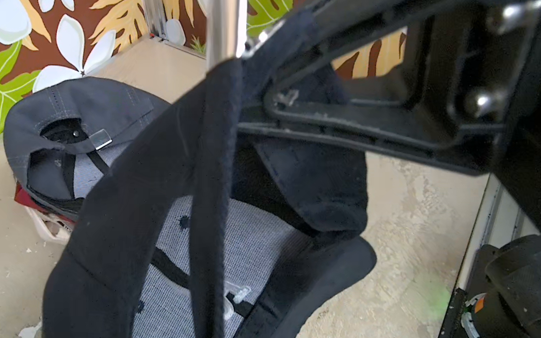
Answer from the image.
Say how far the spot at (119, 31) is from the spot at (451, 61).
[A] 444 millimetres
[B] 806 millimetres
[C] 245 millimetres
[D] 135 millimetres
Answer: B
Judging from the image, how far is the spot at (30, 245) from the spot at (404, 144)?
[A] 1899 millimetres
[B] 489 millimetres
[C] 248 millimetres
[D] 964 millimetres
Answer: B
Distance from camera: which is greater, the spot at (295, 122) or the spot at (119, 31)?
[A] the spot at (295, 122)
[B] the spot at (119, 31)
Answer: B
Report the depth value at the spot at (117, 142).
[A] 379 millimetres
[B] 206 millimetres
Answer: A
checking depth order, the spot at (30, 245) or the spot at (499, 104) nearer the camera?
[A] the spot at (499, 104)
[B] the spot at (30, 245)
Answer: A
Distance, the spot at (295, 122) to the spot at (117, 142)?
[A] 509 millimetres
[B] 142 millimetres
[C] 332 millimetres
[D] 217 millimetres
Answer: C
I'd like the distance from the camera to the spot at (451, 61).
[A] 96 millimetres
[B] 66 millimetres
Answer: A
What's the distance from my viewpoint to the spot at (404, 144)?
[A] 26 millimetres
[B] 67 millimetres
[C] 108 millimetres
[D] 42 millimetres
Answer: C
